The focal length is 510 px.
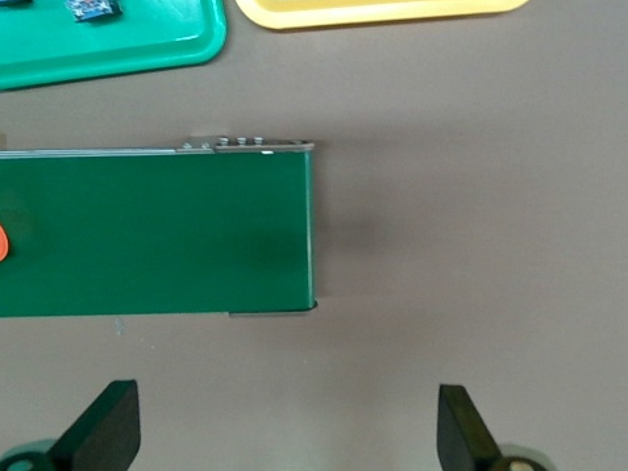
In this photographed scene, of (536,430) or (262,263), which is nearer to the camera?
(262,263)

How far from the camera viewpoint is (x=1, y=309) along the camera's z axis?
472 mm

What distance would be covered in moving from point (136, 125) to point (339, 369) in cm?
33.8

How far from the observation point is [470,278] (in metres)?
0.543

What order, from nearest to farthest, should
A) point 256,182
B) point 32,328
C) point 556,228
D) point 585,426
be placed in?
1. point 256,182
2. point 556,228
3. point 32,328
4. point 585,426

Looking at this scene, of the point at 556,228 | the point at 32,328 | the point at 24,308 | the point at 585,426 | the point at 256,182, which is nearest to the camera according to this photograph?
the point at 256,182

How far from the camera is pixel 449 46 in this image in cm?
45.7

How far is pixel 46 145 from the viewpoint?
0.491 meters

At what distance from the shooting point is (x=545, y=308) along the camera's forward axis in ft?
1.826

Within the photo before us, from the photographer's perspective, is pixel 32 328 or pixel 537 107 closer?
pixel 537 107

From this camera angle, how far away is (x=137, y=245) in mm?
451

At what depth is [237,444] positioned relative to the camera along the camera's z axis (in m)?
0.620

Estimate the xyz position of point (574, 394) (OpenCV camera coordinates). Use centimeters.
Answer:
(30.8, 18.7, 59.8)

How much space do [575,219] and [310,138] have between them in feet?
0.943

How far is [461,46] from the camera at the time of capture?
45.7cm

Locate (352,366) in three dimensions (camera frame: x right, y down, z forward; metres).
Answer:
(0.043, 0.148, 0.582)

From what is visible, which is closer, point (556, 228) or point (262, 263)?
point (262, 263)

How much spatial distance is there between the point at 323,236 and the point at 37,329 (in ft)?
1.076

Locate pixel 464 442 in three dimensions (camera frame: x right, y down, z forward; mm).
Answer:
(35, 49, 121)

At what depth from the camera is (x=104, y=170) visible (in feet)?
1.400

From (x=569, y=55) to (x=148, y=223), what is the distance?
414 millimetres

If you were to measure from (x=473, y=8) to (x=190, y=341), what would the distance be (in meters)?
0.438

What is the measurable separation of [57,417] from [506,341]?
20.60 inches
